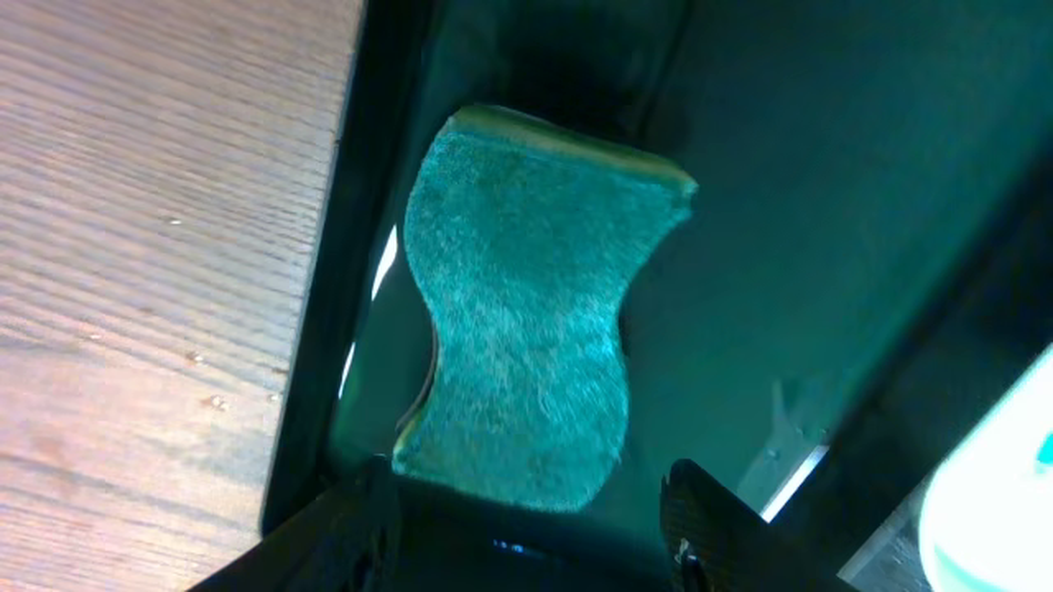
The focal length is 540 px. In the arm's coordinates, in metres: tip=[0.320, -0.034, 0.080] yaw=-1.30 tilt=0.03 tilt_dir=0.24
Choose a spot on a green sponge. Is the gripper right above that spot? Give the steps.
Green sponge: at (543, 212)
Spot straight below the gripper: (529, 326)
Offset right in the image ≈ 0.003 m
Offset up in the image ≈ 0.033 m
Image right, in the arm's axes = (cos(yaw), sin(yaw)) = (cos(-1.30), sin(-1.30)) = (0.267, -0.964)
Image up, in the arm's axes = (-sin(yaw), cos(yaw)) = (0.964, 0.267)
Move = offset right × image right + offset up × image up = 0.003 × (0.267, -0.964) + 0.033 × (0.964, 0.267) = (0.033, 0.006) m
Goal = tip + move = (0.320, -0.034) + (0.033, 0.006) = (0.353, -0.028) m
Distance to move = √(0.033² + 0.006²) = 0.034 m
Lined up (within 0.02 m)? 0.034 ≥ 0.02, so no
